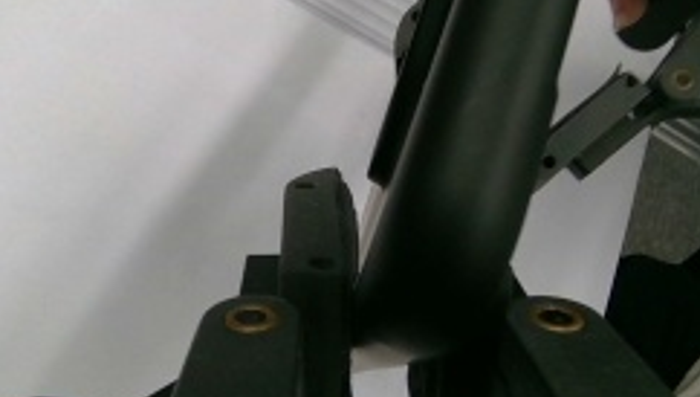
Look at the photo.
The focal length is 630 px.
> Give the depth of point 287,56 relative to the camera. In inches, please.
about 12 in
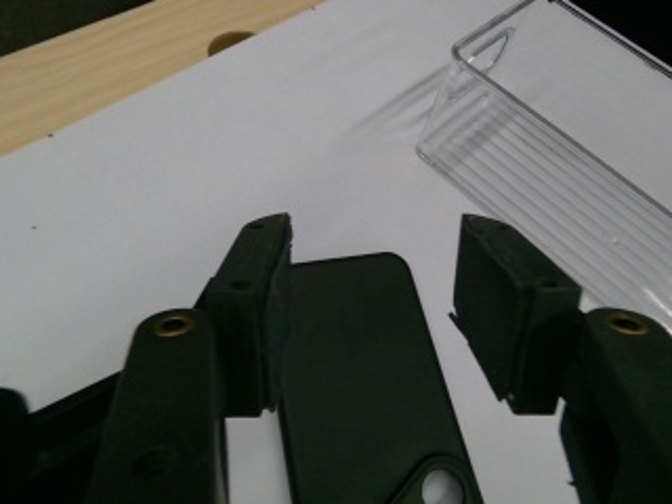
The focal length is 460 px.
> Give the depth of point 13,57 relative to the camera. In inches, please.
about 12 in
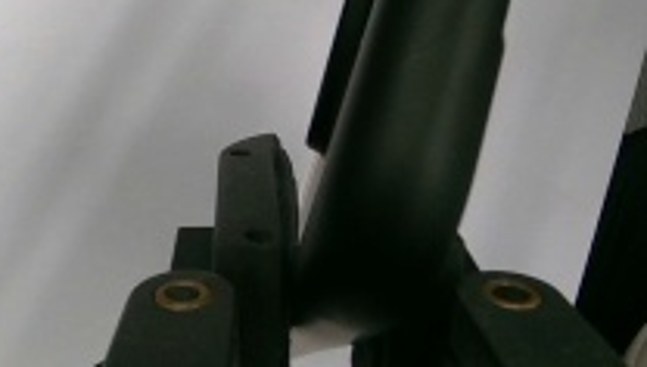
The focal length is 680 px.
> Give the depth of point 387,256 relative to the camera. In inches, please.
about 3 in
